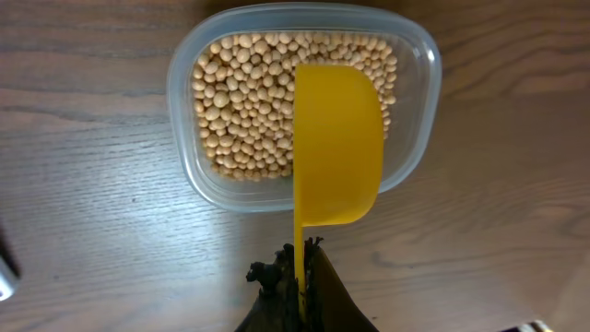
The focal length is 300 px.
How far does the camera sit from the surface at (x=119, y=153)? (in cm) 22.6
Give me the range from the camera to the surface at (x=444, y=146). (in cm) 30.8
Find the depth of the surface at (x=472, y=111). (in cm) 29.7
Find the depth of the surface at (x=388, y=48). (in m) 0.196
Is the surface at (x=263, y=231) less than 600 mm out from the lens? yes
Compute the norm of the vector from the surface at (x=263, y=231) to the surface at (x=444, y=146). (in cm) 20.5
